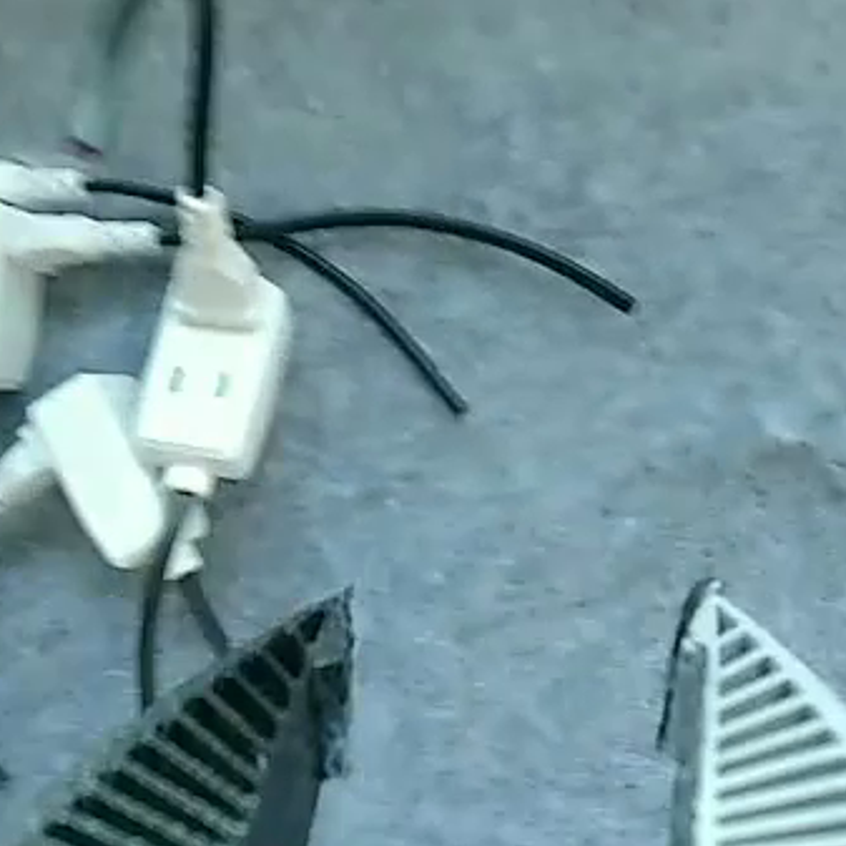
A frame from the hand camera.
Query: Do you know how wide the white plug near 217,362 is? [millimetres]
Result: Just about 32 millimetres.
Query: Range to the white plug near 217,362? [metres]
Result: The depth is 0.28 metres.
